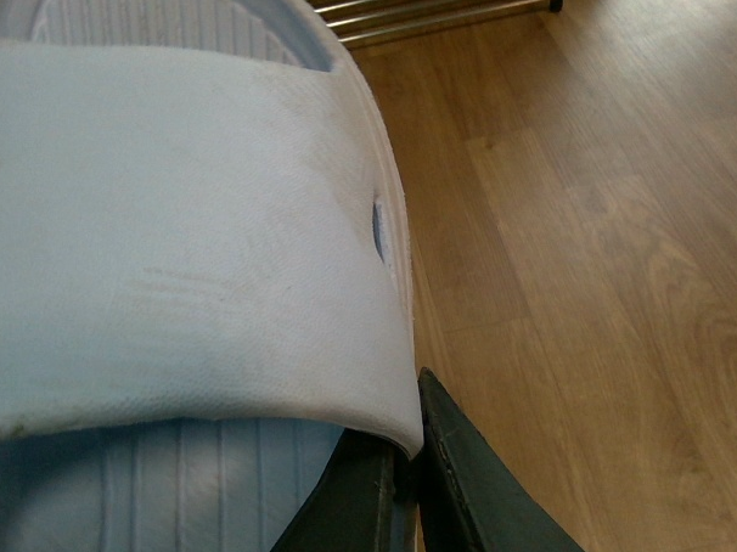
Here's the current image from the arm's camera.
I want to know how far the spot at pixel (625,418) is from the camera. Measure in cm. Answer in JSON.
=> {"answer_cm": 49.4}
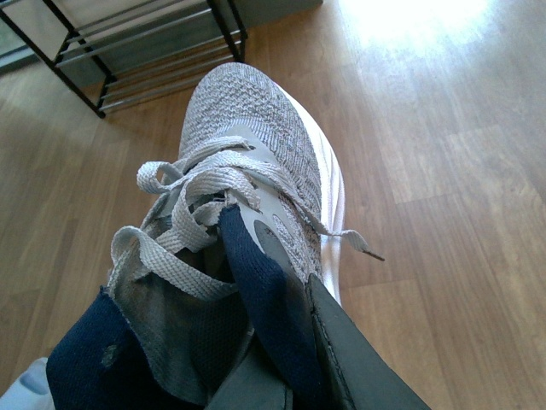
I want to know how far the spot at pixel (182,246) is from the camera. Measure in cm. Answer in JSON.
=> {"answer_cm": 9.9}
